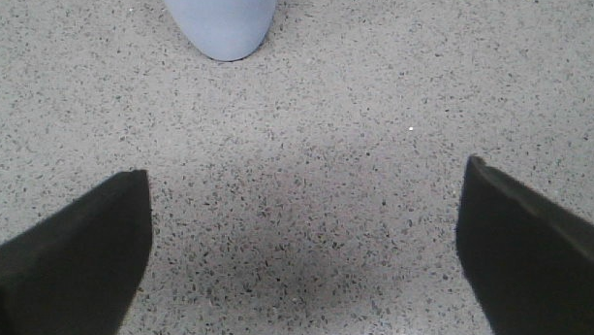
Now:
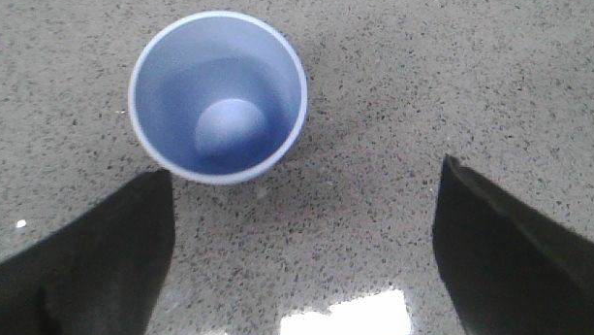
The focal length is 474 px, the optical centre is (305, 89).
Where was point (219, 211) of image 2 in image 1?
[213, 90]
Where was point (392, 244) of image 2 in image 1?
[371, 123]
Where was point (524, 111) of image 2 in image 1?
[495, 19]
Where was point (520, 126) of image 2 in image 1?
[491, 31]
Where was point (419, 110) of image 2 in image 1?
[397, 16]
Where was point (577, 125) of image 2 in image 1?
[544, 32]
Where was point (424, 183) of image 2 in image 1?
[401, 74]
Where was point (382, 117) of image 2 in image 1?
[363, 21]
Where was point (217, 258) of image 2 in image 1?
[210, 128]
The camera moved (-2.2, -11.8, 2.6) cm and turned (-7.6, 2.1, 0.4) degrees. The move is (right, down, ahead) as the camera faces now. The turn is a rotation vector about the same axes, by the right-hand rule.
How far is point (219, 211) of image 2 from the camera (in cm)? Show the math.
In image 1: (213, 90)
Lens distortion: small
With the camera's turn undone = (213, 90) rotated by (7.6, -2.1, -0.4) degrees = (194, 27)
Shift in y = 27 - 211 = -184 px
Pixels from centre = 27 - 89 = -62 px
Depth = (focal length · move down - pixels from centre · move ahead) / shift = (474 · (-11.8) - (-62) · 2.6) / (-184) = (-5593.2 - (-161.2)) / (-184) = -5432 / (-184) = 29.5 cm
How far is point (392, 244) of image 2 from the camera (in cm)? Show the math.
In image 1: (371, 123)
Lens distortion: small
With the camera's turn undone = (371, 123) rotated by (7.6, -2.1, -0.4) degrees = (353, 60)
Shift in y = 60 - 244 = -184 px
Pixels from centre = 60 - 89 = -29 px
Depth = (focal length · move down - pixels from centre · move ahead) / shift = (474 · (-11.8) - (-29) · 2.6) / (-184) = (-5593.2 - (-75.4)) / (-184) = -5517.8 / (-184) = 30.0 cm
